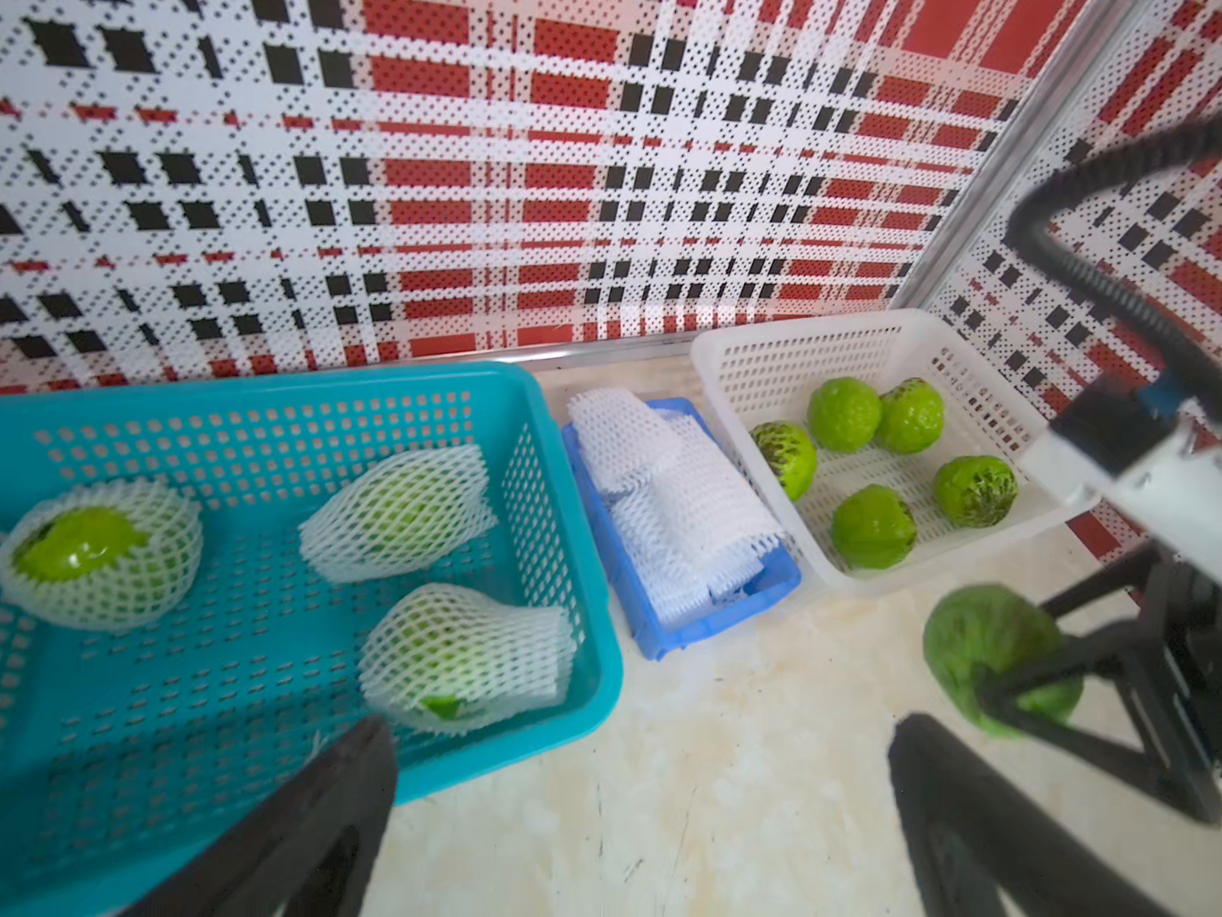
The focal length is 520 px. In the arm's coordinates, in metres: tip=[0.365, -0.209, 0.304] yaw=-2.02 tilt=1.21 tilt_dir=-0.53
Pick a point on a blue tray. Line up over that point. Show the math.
Blue tray: pixel (778, 578)
Spot straight below the gripper: (541, 884)
Gap right in the image ~ 0.165 m
Gap up in the image ~ 0.183 m
Image right, in the arm's axes = (cos(yaw), sin(yaw)) = (cos(-2.02), sin(-2.02)) = (-0.434, -0.901)
Image up, in the arm's axes = (-sin(yaw), cos(yaw)) = (0.901, -0.434)
Move = gap right * image right + gap up * image up = 0.165 * (-0.434, -0.901) + 0.183 * (0.901, -0.434) = (0.093, -0.228) m
Goal = tip + move = (0.365, -0.209) + (0.093, -0.228) = (0.458, -0.437) m
Length of the move = sqrt(0.093**2 + (-0.228)**2) = 0.246 m
Lined up already (within 0.02 m)? 0.246 >= 0.02, so no
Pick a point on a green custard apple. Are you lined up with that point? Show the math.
Green custard apple: pixel (783, 444)
Spot straight below the gripper: (541, 884)
Gap right in the image ~ 0.173 m
Gap up in the image ~ 0.288 m
Image right, in the arm's axes = (cos(yaw), sin(yaw)) = (cos(-2.02), sin(-2.02)) = (-0.434, -0.901)
Image up, in the arm's axes = (-sin(yaw), cos(yaw)) = (0.901, -0.434)
Move = gap right * image right + gap up * image up = 0.173 * (-0.434, -0.901) + 0.288 * (0.901, -0.434) = (0.184, -0.281) m
Goal = tip + move = (0.365, -0.209) + (0.184, -0.281) = (0.549, -0.490) m
Length of the move = sqrt(0.184**2 + (-0.281)**2) = 0.336 m
Lined up (within 0.02 m)? 0.336 >= 0.02, so no
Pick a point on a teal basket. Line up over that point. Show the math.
Teal basket: pixel (91, 750)
Spot straight below the gripper: (541, 884)
Gap right in the image ~ -0.263 m
Gap up in the image ~ 0.052 m
Image right, in the arm's axes = (cos(yaw), sin(yaw)) = (cos(-2.02), sin(-2.02)) = (-0.434, -0.901)
Image up, in the arm's axes = (-sin(yaw), cos(yaw)) = (0.901, -0.434)
Move = gap right * image right + gap up * image up = -0.263 * (-0.434, -0.901) + 0.052 * (0.901, -0.434) = (0.161, 0.214) m
Goal = tip + move = (0.365, -0.209) + (0.161, 0.214) = (0.526, 0.005) m
Length of the move = sqrt(0.161**2 + 0.214**2) = 0.268 m
Lined up already (within 0.02 m)? 0.268 >= 0.02, so no
